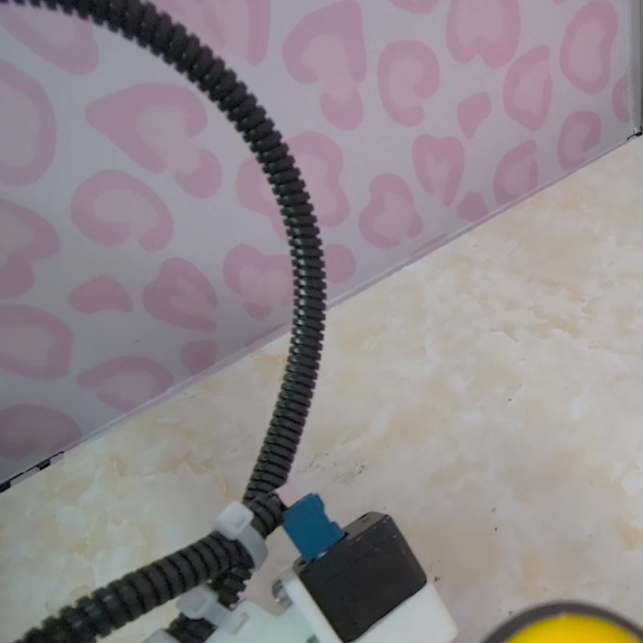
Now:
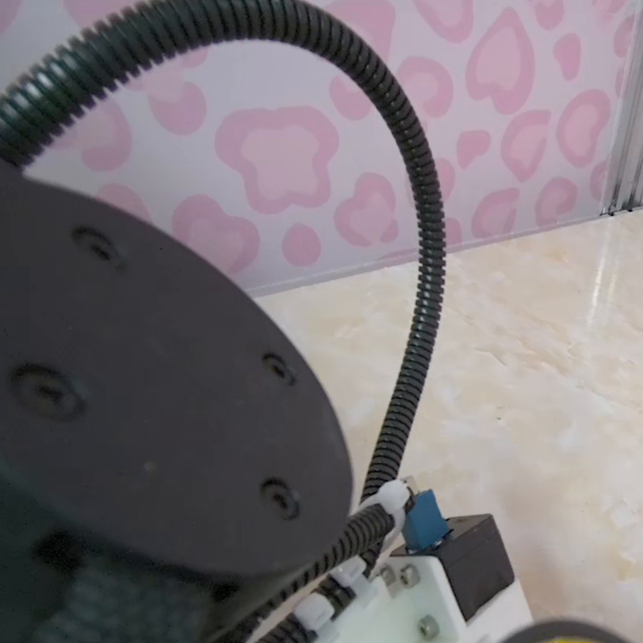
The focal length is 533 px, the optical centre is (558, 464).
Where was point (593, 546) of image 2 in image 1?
[601, 518]
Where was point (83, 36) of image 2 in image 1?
moved
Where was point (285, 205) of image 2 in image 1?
hidden
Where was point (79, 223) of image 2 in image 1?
moved
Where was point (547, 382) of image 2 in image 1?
[558, 350]
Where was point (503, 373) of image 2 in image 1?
[514, 350]
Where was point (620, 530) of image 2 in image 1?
[630, 496]
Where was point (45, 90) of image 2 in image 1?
moved
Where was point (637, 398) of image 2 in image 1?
out of view
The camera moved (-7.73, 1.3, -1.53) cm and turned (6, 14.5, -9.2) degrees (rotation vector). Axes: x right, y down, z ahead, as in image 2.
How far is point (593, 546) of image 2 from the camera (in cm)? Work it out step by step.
In image 1: (601, 518)
Lens distortion: small
With the camera's turn undone = (601, 518) rotated by (-6, -14.5, 9.2) degrees = (451, 572)
Parallax in x = 451 − 593 = -142 px
Pixels from centre = 451 − 558 = -107 px
Depth = (focal length × move right − pixels from centre × move ahead) / parallax = (533 × (-7.73) − (-107) × (-1.53)) / (-142) = (-4120.09 − 163.71) / (-142) = -4283.8 / (-142) = 30.2 cm
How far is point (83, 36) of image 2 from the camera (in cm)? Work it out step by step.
In image 1: it moved, so can't triangulate
Depth by eye ≈ 10.0 cm
